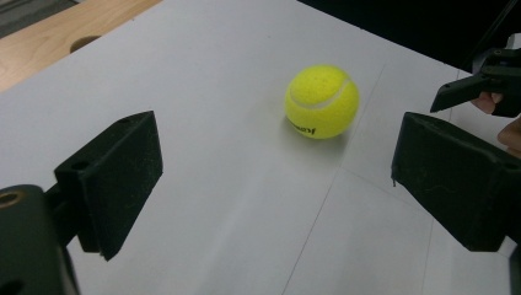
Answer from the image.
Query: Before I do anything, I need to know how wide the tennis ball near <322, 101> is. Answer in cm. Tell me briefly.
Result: To fit around the tennis ball near <322, 101>, the fingers should spread 6 cm.
